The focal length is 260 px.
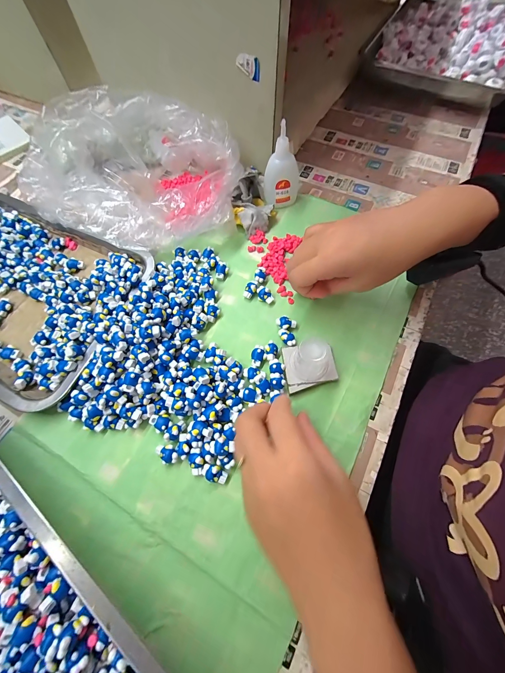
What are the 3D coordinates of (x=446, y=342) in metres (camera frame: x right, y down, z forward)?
(0.736, 0.024, 0.990)

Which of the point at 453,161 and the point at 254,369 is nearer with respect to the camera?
the point at 254,369

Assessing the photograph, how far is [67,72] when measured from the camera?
16.26 inches

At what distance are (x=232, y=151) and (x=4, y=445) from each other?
16.45 inches

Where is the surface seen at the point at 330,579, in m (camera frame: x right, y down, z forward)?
(0.041, 0.126, 0.135)

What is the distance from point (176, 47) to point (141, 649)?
60.7 cm

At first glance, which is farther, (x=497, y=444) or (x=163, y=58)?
(x=163, y=58)

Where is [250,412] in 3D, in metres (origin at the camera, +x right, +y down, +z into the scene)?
(-0.001, 0.058, 0.199)

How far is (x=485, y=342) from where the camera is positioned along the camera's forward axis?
96.5cm

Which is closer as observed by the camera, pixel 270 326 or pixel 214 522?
pixel 214 522

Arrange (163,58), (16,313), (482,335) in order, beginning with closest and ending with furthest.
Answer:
1. (16,313)
2. (163,58)
3. (482,335)

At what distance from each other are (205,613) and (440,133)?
0.64 meters

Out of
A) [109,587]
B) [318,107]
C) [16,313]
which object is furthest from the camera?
[318,107]

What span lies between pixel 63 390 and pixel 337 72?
66.9cm

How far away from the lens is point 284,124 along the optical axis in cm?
28.5

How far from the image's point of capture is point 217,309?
0.956ft

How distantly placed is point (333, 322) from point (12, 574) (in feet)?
1.11

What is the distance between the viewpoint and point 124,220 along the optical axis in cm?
31.0

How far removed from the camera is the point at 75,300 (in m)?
0.30

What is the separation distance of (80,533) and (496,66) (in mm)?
788

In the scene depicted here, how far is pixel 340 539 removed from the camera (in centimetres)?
14.1

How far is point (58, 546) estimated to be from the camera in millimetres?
178

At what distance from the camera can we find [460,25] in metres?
0.41
